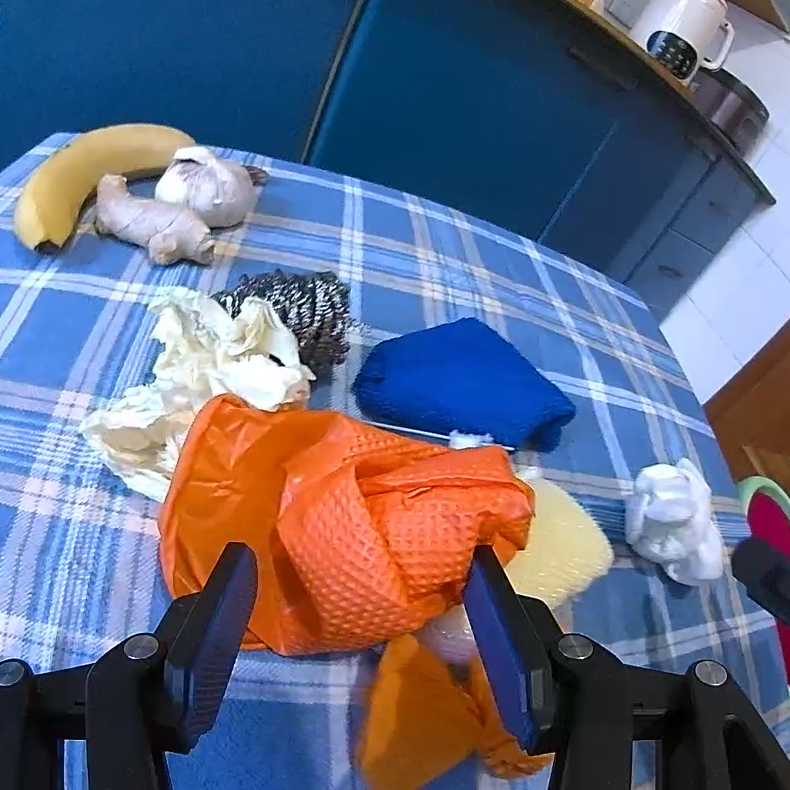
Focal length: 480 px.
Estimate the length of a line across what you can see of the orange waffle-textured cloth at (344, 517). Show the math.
True span ~ 6.4 cm
Endpoints: (317, 652), (364, 424)
Span in the image = sqrt((364 - 317)**2 + (652 - 424)**2) = 233 px
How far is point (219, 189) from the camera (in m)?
0.214
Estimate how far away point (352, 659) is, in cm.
13.4
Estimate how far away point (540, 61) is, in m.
0.454
